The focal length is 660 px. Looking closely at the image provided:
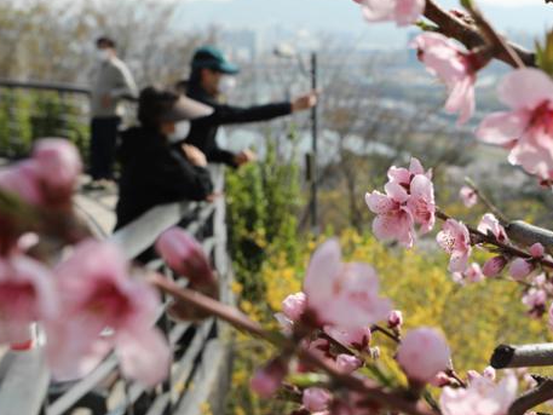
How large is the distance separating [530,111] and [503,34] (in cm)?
8

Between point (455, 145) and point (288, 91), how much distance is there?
4.29m

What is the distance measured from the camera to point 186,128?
338cm

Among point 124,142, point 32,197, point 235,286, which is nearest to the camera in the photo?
point 32,197

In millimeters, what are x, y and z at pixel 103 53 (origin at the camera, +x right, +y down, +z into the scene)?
(-1840, -1638, 7095)

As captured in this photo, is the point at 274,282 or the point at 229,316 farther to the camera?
the point at 274,282

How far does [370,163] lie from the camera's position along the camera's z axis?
13.0 m

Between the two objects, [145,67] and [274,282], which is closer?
[274,282]

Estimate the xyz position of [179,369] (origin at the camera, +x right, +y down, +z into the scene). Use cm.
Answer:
(-48, 81, 335)

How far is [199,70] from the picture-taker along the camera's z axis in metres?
4.21

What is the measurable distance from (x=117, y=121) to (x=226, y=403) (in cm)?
397

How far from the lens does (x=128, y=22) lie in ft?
63.3

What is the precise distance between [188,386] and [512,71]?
3492 mm

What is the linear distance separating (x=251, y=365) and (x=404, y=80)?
12737 mm

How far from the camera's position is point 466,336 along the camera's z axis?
18.9ft

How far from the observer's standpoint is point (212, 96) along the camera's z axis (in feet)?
14.2

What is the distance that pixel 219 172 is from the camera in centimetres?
430

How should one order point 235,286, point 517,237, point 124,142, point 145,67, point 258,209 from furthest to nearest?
1. point 145,67
2. point 258,209
3. point 235,286
4. point 124,142
5. point 517,237

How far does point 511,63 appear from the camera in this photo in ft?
1.84

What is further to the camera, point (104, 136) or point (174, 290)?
point (104, 136)

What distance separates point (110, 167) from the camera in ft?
25.0

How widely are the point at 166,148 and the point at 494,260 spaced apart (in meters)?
2.23

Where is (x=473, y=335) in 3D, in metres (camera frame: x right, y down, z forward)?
(1.81, 1.17, 6.02)
